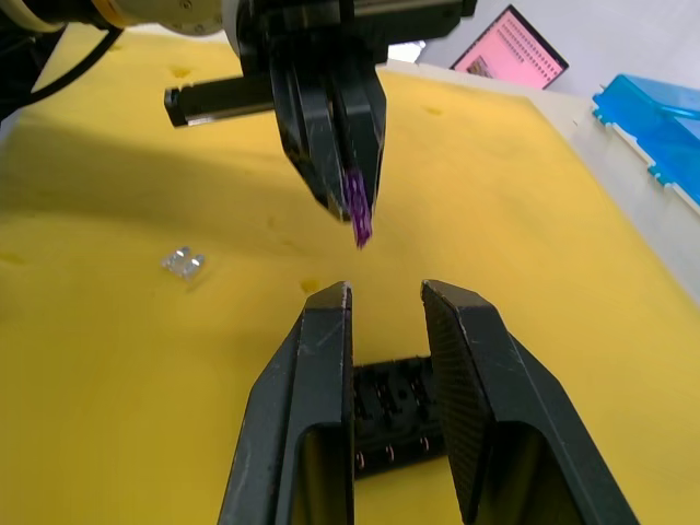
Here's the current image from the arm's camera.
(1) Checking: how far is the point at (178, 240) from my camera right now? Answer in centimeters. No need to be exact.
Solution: 25 centimeters
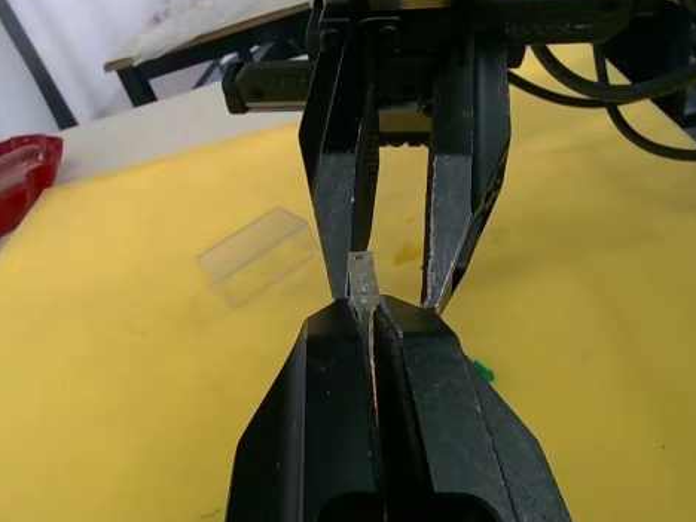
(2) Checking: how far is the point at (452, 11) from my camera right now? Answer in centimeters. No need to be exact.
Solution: 14 centimeters
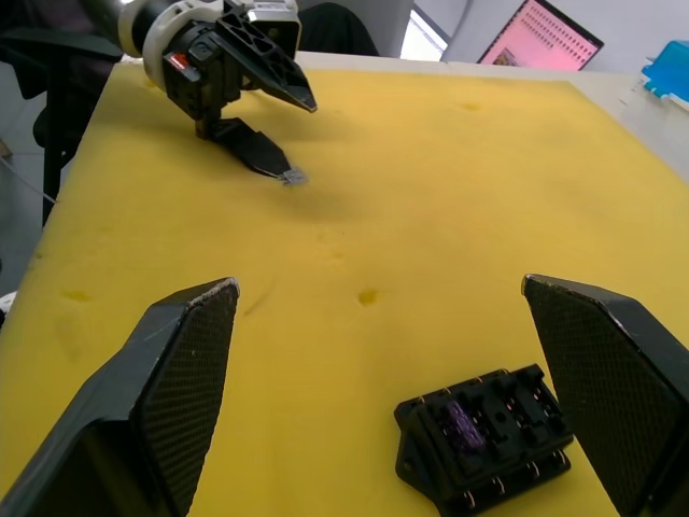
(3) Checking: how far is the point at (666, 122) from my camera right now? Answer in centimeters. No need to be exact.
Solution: 46 centimeters
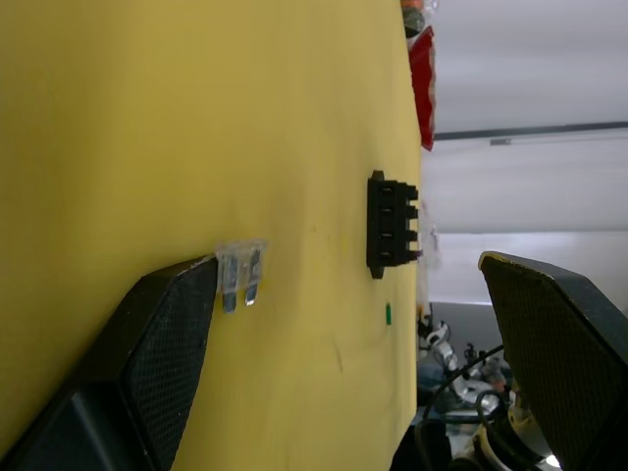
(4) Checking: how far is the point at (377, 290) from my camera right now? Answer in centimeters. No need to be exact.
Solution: 34 centimeters
